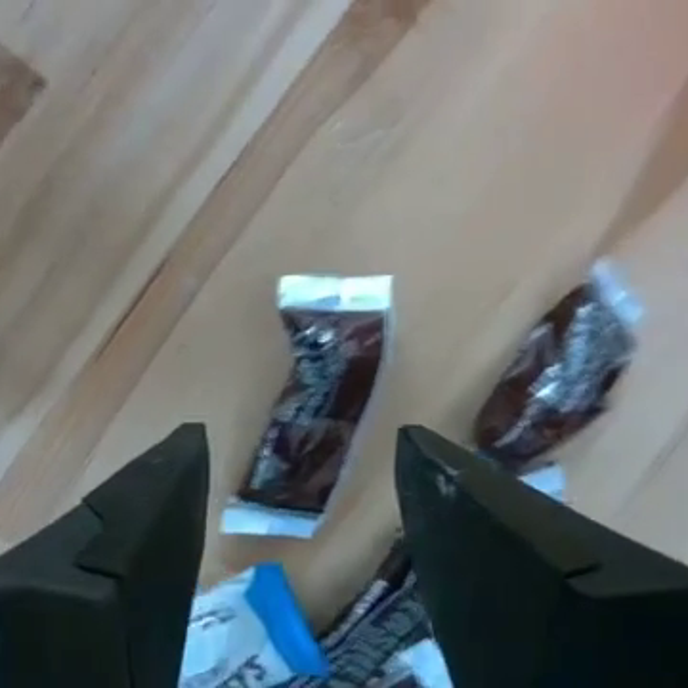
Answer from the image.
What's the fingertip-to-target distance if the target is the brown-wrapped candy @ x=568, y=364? 11 cm
